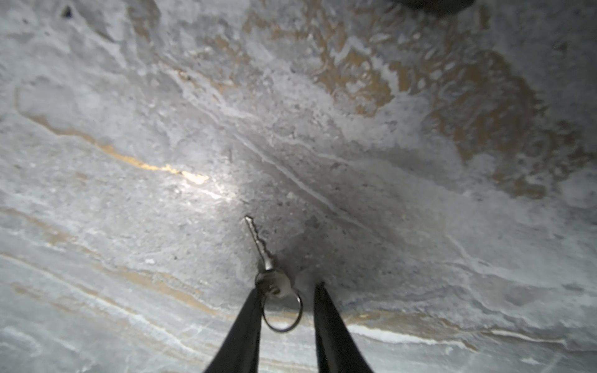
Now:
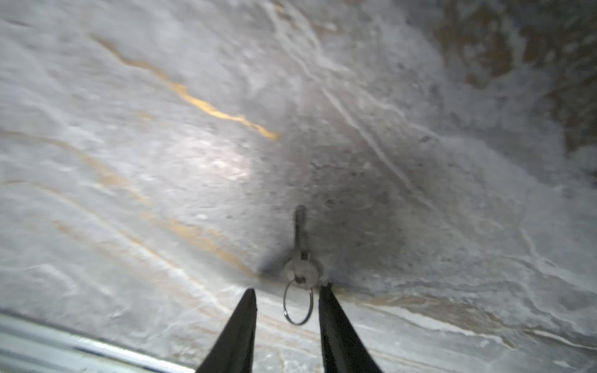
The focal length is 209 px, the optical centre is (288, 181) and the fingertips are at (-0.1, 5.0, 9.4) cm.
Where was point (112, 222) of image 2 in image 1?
[66, 277]
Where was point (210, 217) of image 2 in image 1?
[157, 261]
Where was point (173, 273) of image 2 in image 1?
[133, 320]
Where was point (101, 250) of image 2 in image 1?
[60, 305]
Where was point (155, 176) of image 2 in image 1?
[100, 229]
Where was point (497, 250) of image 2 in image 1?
[431, 257]
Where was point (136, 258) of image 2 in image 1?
[94, 309]
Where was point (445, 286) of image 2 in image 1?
[394, 298]
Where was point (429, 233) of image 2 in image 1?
[364, 249]
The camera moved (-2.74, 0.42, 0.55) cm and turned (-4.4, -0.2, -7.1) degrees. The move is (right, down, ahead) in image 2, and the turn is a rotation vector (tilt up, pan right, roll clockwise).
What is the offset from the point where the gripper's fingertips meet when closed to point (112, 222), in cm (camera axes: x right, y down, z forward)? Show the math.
In image 1: (66, 277)
Lens distortion: small
Without the rotation = (66, 277) rotated by (4.4, 0.2, 7.1) degrees = (64, 231)
Parallax in x = 64 - 112 = -48 px
Pixels from centre = 64 - 288 = -224 px
Depth = (focal length * move right - pixels from centre * move ahead) / parallax = (209 * (-2.74) - (-224) * 0.55) / (-48) = (-572.66 - (-123.2)) / (-48) = -449.46 / (-48) = 9.4 cm
Right of the camera = (x - centre x) * depth / focal length = (112 - 288) * 9.4 / 209 = -7.9 cm
Down from the camera = (y - centre y) * depth / focal length = (222 - 181) * 9.4 / 209 = 1.8 cm
From the fingertips = (right, down, depth) - fingertips = (-7.9, 1.8, 9.4) - (-0.1, 5.0, 9.4) = (-7.8, -3.2, 0.0) cm
Would the fingertips close on that exact spot? no
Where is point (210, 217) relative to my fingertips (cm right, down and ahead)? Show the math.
In image 1: (157, 261)
Lens distortion: small
Without the rotation = (157, 261) rotated by (4.4, 0.2, 7.1) degrees = (153, 227)
Parallax in x = 153 - 210 = -57 px
Pixels from centre = 153 - 288 = -135 px
Depth = (focal length * move right - pixels from centre * move ahead) / parallax = (209 * (-2.74) - (-135) * 0.55) / (-57) = (-572.66 - (-74.25)) / (-57) = -498.41 / (-57) = 8.7 cm
Right of the camera = (x - centre x) * depth / focal length = (210 - 288) * 8.7 / 209 = -3.2 cm
Down from the camera = (y - centre y) * depth / focal length = (217 - 181) * 8.7 / 209 = 1.5 cm
From the fingertips = (right, down, depth) - fingertips = (-3.2, 1.5, 8.7) - (-0.1, 5.0, 9.4) = (-3.1, -3.5, -0.7) cm
Would the fingertips close on that exact spot? no
